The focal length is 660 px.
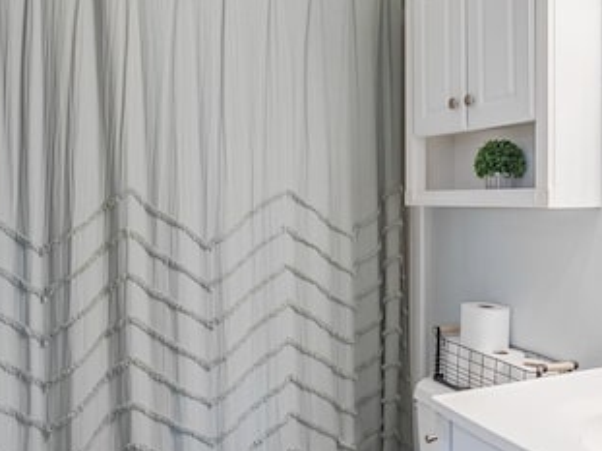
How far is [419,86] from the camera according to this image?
1.96m

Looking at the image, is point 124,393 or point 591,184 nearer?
point 591,184

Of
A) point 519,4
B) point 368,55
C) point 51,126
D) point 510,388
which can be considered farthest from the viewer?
point 368,55

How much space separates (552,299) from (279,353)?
2.87 feet

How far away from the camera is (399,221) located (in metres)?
2.31

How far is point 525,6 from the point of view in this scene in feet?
4.96

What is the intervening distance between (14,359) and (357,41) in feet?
4.66

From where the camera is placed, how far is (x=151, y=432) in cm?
199

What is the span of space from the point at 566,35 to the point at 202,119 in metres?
1.07

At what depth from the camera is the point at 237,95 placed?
2051mm

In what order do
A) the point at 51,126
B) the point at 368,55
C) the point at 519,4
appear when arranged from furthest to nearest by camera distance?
1. the point at 368,55
2. the point at 51,126
3. the point at 519,4

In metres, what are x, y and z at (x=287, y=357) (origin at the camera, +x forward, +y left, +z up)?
(2.15, 0.04, -0.42)

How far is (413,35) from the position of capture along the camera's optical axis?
6.47ft

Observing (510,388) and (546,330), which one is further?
(546,330)

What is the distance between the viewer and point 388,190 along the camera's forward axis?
2.29 meters

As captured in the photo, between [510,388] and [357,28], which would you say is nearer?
[510,388]

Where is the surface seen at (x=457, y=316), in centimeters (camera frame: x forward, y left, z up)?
(213, -51, -29)

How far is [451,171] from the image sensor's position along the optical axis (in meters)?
2.12

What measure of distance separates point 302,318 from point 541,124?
1020mm

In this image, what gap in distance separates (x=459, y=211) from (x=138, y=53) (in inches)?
43.3

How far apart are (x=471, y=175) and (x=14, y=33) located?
4.53 ft

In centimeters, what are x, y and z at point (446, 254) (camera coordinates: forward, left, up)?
(217, -49, -10)

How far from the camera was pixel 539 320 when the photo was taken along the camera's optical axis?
173 cm
